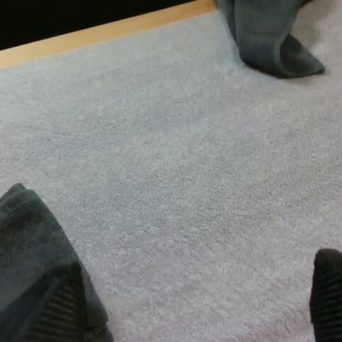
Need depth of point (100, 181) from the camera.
Roughly 17.6 inches.
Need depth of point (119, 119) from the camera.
Roughly 20.4 inches.
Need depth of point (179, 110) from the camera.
Roughly 20.7 inches.
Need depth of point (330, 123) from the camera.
Roughly 19.3 inches.
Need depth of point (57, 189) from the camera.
Roughly 17.4 inches.
